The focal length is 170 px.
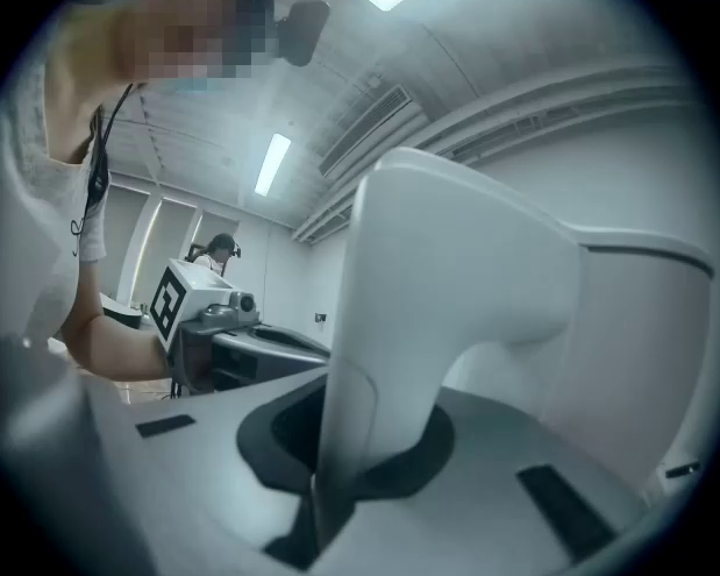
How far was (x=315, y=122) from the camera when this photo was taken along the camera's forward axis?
122.5 cm

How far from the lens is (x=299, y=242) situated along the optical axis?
3287 millimetres

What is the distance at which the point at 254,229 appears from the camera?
110.40 inches

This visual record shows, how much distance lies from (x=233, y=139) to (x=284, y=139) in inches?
32.65

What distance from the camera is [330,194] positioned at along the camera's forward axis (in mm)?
2077

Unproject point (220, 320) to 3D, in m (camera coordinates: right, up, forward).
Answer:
(-0.128, -0.031, 0.137)

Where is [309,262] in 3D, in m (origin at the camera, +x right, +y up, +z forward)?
(-0.988, 0.502, 3.373)

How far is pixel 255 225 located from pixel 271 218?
33.8 cm

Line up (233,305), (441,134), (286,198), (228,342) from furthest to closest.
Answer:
(286,198), (441,134), (233,305), (228,342)

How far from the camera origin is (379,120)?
102.2cm

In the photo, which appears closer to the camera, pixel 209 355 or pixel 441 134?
pixel 209 355

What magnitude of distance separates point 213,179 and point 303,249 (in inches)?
77.42

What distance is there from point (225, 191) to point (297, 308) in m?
2.394

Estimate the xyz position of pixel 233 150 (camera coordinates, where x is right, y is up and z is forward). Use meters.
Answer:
(-1.503, 1.597, 1.469)

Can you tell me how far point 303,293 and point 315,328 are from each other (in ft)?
2.968

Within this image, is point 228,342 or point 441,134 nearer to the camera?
point 228,342

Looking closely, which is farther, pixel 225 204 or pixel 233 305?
pixel 225 204

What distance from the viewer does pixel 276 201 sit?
2.540 metres

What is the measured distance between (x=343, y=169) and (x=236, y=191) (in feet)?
6.273

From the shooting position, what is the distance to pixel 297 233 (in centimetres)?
291.2

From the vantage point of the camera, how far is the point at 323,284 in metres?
2.730

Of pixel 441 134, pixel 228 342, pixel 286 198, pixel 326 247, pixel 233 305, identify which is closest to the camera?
pixel 228 342

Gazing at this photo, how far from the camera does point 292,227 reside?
302.4 cm
